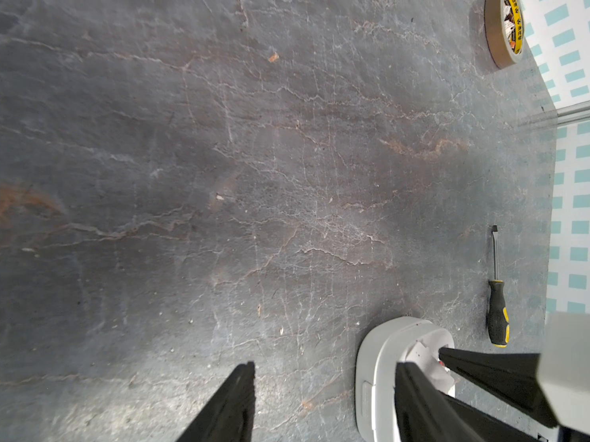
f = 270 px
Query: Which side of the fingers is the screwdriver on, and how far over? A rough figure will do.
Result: Right: 241 mm.
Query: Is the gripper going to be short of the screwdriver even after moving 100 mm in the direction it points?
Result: Yes.
